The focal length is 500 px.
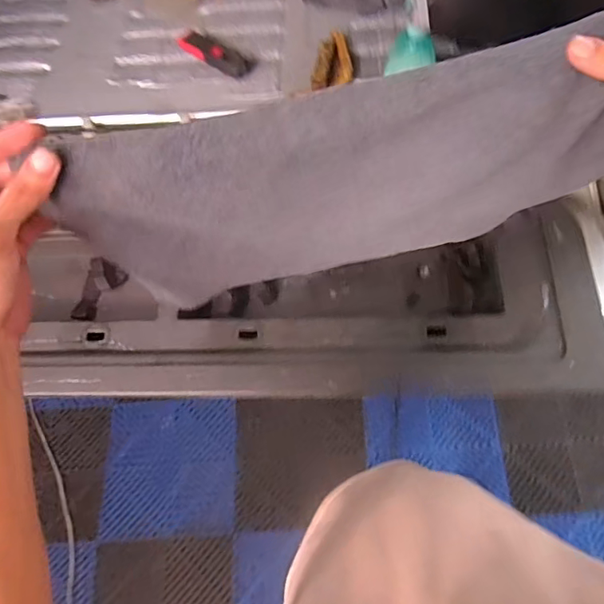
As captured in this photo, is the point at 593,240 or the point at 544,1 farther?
the point at 544,1

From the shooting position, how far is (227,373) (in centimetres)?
71.6

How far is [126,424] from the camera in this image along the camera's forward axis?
62.50 inches

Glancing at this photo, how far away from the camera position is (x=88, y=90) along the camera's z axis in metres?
0.989

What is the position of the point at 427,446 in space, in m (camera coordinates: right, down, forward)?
(0.372, 0.426, 1.456)

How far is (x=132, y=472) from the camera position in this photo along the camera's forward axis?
5.064 ft

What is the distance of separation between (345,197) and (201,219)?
0.111 m

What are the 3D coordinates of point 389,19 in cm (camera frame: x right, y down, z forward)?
(17.3, -55.1, 97.5)

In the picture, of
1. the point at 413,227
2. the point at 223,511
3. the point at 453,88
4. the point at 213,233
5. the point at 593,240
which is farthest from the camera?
the point at 223,511

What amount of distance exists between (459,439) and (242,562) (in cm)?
70.7

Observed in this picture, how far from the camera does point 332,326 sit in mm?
731

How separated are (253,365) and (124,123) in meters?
0.549

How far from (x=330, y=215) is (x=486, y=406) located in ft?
4.051

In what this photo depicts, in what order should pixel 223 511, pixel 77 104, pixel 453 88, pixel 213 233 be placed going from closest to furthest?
1. pixel 453 88
2. pixel 213 233
3. pixel 77 104
4. pixel 223 511

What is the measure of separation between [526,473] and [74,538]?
1305 mm

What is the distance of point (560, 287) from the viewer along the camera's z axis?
0.708 metres

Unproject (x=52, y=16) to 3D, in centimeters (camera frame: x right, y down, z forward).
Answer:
(-52.2, -60.1, 109.7)

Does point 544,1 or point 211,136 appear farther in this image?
point 544,1

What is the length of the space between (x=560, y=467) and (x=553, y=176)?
1.293 m

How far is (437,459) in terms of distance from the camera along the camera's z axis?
144.6cm

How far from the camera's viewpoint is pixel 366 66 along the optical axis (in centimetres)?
95.1

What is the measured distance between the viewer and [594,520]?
1.326m

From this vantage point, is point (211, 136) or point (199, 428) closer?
point (211, 136)
